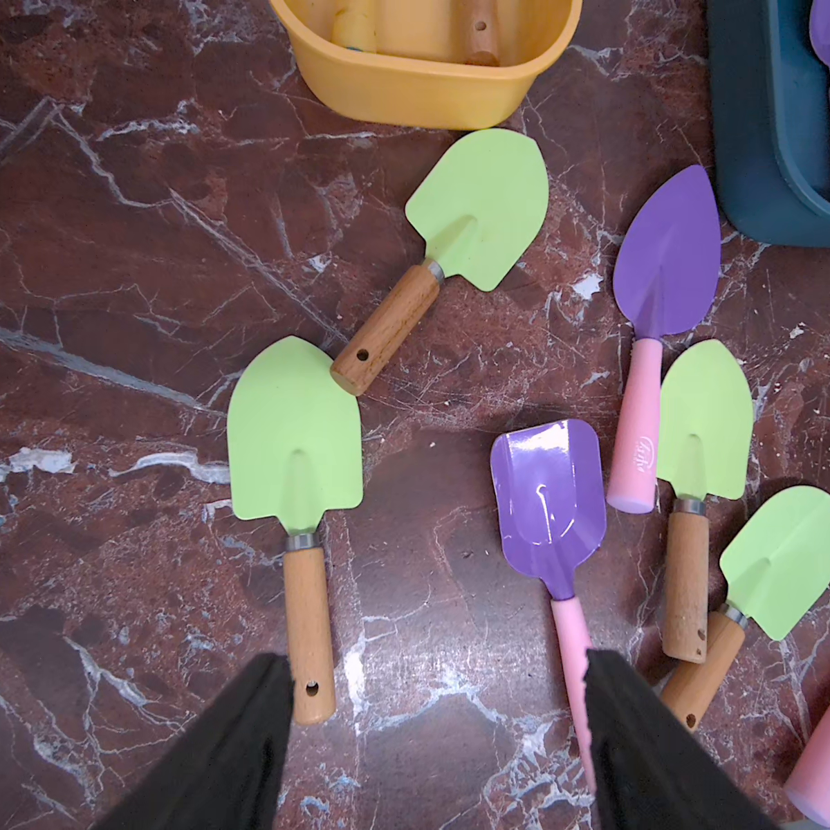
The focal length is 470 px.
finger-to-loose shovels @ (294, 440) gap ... 197 mm.
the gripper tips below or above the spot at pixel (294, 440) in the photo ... Below.
